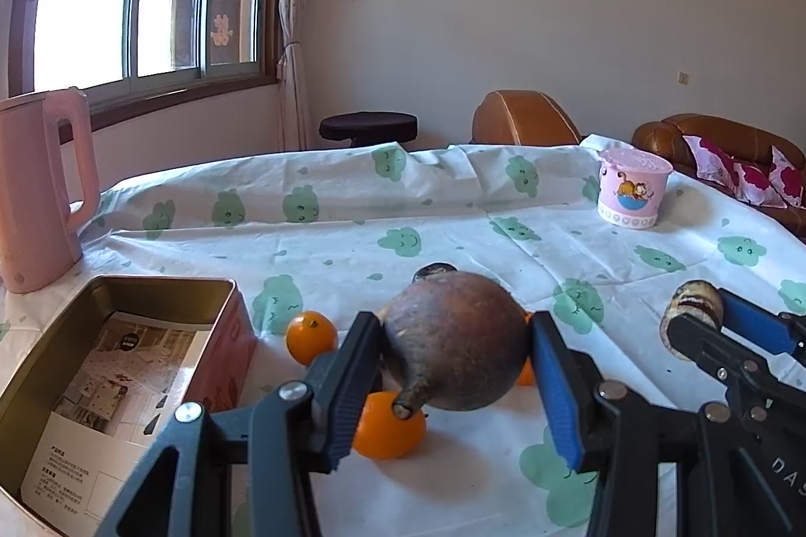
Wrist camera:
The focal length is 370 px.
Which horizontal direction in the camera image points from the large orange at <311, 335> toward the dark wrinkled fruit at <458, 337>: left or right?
Right
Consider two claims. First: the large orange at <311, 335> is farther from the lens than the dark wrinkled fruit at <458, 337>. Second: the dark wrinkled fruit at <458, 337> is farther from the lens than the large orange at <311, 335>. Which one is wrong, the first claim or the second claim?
The second claim
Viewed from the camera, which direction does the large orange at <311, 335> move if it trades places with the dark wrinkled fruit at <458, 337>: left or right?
Right
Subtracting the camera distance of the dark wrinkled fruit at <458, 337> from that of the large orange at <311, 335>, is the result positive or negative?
Positive
